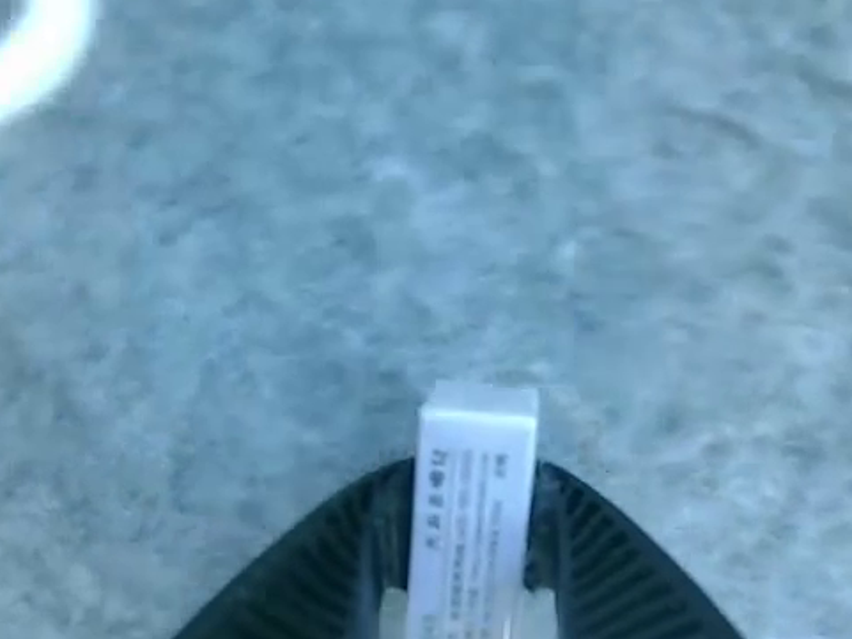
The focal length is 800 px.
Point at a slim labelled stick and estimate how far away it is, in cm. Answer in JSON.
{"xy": [479, 439], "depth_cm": 11.3}
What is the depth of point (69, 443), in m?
0.145
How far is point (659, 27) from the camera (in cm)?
13.3
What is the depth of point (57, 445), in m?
0.145
